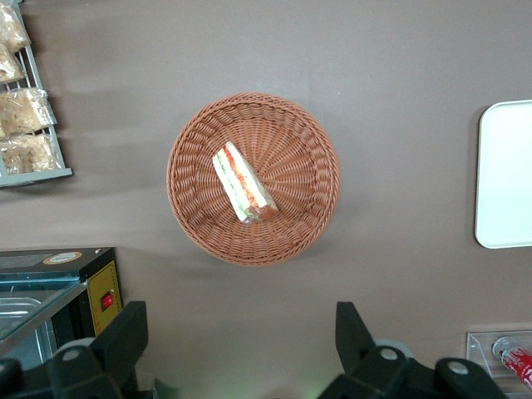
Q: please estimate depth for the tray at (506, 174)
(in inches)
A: The tray at (506, 174) sits about 22.7 inches away.
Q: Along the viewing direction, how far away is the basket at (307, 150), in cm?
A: That's 56.8 centimeters.
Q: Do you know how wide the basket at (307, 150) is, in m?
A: That'd be about 0.294 meters.
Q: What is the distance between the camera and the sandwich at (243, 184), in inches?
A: It's about 19.9 inches away.
